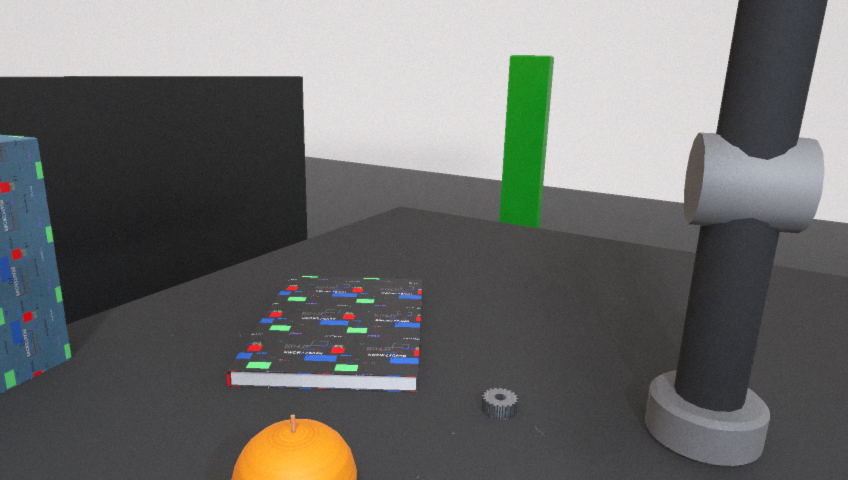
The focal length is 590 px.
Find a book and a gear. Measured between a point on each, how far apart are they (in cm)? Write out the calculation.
Book: pixel (336, 337), depth ≈ 54.9 cm
Gear: pixel (499, 404), depth ≈ 45.3 cm
Offset in the image plane ≈ 14.3 cm
Depth offset = 54.9 − 45.3 = 9.6 cm
Straight-line distance = √(offset in the image plane² + depth offset²) = √(14.3² + 9.6²) = 17.2 cm
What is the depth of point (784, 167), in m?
0.36
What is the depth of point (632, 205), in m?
4.20
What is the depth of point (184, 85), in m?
0.95
